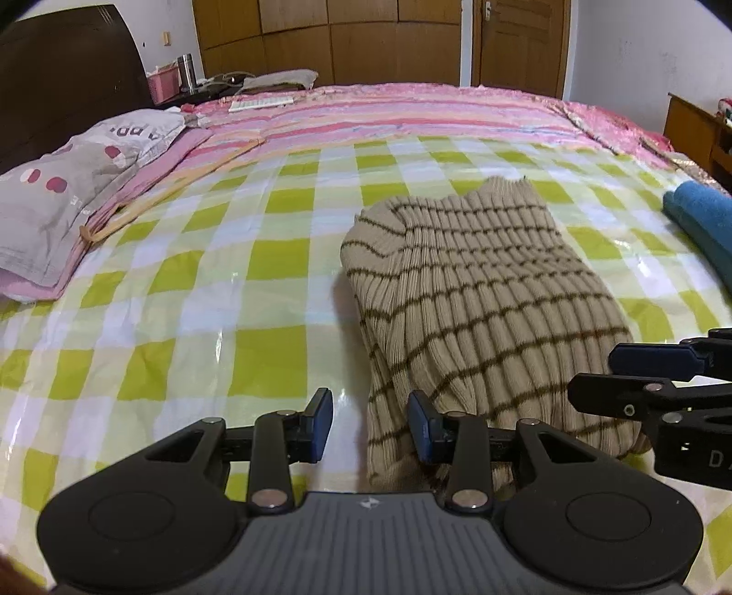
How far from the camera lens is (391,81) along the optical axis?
185.0 cm

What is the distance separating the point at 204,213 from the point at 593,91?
3129mm

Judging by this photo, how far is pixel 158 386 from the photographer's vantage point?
8.83 inches

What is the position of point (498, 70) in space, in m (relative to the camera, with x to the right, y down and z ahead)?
(1.090, -2.070, 2.159)

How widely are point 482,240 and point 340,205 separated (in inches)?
6.99

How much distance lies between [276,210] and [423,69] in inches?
83.87

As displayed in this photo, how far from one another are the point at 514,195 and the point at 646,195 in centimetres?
35.8

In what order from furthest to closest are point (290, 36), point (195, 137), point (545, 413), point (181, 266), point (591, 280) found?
point (290, 36) > point (195, 137) > point (181, 266) > point (591, 280) > point (545, 413)

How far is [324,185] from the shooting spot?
0.413 meters

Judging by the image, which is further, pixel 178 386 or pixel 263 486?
pixel 178 386

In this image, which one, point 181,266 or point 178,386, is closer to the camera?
point 178,386

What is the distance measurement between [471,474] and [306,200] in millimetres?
372

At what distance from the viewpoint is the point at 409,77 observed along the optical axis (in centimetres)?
183.4

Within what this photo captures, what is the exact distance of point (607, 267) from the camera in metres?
0.289

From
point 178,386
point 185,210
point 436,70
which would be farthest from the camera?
point 436,70

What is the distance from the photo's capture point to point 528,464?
0.073 meters

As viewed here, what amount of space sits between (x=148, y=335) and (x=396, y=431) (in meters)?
0.232

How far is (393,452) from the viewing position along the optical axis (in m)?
0.160

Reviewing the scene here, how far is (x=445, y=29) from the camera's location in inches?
62.20

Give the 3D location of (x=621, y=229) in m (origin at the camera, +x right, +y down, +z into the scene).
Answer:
(0.321, -0.111, 0.336)

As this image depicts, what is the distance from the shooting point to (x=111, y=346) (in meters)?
0.252

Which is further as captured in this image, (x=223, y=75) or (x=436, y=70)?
(x=436, y=70)

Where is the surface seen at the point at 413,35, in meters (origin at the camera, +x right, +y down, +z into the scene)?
(0.286, -1.800, 1.609)
